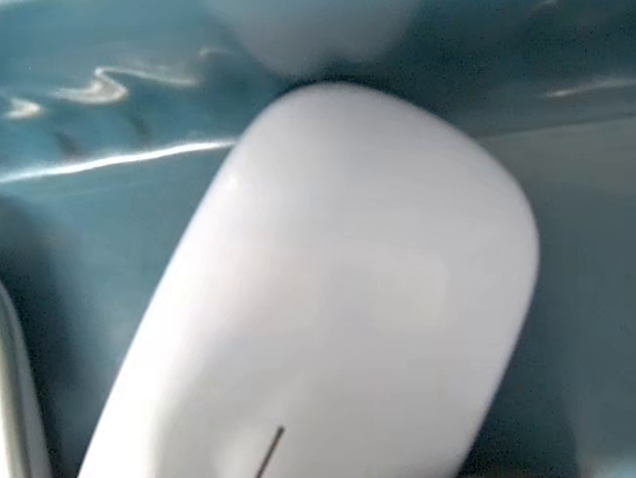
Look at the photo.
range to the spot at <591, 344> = 5 in
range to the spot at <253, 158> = 4 in
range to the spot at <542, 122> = 5 in
